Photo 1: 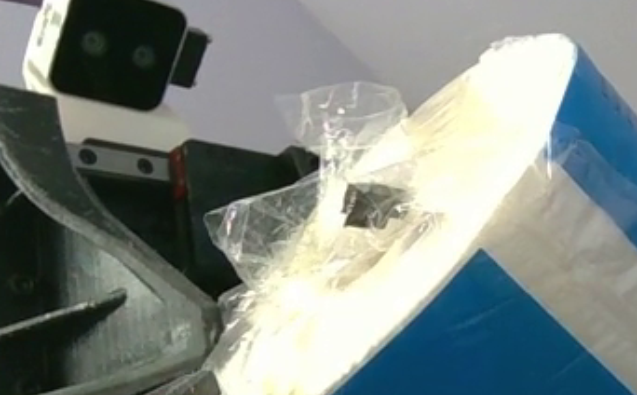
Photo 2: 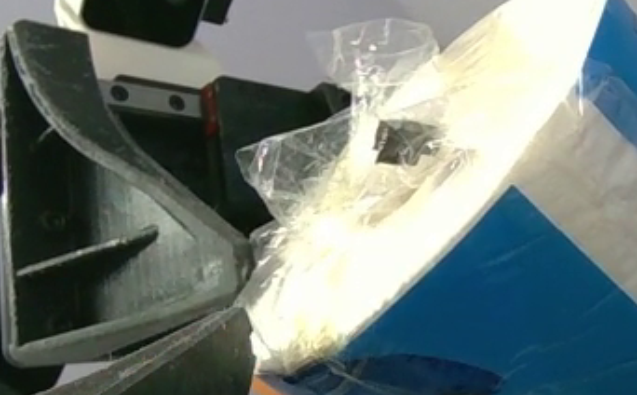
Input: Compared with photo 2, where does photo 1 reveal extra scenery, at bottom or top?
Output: top
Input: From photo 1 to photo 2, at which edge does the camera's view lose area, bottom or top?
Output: top
